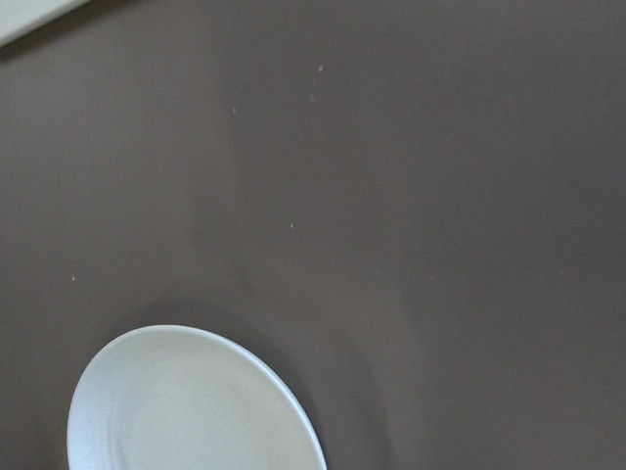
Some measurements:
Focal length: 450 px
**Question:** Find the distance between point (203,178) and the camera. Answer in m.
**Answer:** 0.295m

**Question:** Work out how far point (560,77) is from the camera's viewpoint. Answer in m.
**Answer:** 0.219m

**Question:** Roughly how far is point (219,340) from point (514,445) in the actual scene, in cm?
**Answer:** 17.1cm

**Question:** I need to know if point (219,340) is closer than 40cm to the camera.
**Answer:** yes

